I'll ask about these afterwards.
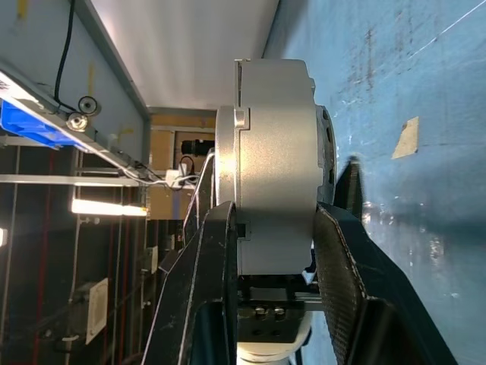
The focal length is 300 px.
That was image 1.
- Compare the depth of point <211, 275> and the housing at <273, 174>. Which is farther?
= housing at <273, 174>
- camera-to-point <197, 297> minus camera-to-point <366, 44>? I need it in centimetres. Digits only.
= -20.2
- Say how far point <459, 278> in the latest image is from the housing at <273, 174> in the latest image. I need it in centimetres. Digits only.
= 13.1
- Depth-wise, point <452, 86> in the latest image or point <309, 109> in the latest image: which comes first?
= point <309, 109> in the latest image
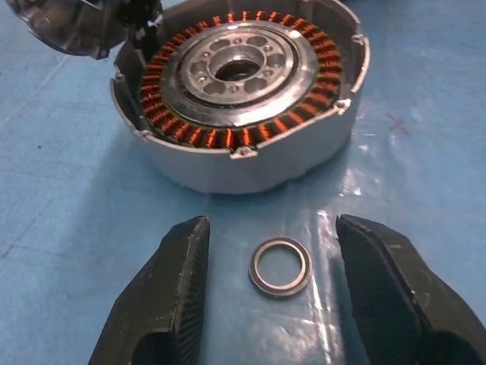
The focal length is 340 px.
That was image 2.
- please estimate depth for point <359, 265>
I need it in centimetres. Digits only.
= 9.2
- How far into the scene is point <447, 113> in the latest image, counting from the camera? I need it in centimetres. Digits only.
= 13.4
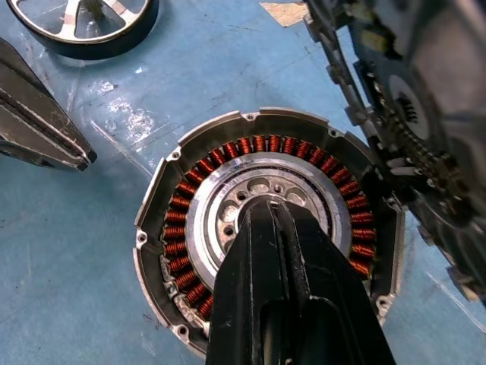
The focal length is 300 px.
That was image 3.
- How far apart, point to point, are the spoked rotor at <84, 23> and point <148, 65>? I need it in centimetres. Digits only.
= 6.1
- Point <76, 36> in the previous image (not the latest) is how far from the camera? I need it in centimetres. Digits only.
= 11.1
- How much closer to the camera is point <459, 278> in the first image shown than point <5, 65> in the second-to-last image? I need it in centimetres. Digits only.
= 4.3
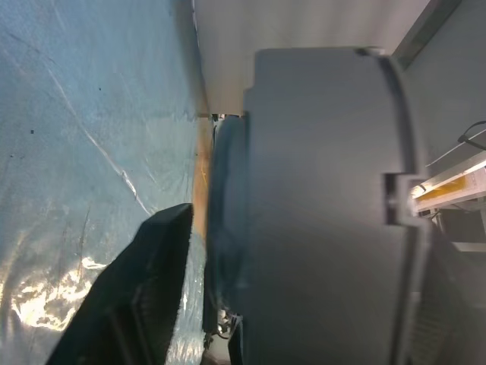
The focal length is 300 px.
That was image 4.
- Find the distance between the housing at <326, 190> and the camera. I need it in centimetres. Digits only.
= 6.1
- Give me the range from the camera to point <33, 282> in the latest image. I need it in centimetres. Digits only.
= 13.2
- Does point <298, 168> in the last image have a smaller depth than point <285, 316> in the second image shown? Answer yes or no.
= Yes.
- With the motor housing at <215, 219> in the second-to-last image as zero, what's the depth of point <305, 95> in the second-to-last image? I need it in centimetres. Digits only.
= 4.7
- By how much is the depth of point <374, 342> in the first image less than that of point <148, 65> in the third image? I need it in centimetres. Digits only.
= 11.5
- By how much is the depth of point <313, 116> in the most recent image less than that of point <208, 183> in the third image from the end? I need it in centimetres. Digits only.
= 5.0
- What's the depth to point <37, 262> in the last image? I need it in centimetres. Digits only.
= 13.3
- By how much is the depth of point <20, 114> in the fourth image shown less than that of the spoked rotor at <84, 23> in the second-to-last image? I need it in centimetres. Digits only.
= 7.1
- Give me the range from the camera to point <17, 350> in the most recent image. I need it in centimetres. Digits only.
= 12.1
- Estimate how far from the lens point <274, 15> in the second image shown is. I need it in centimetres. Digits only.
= 14.5
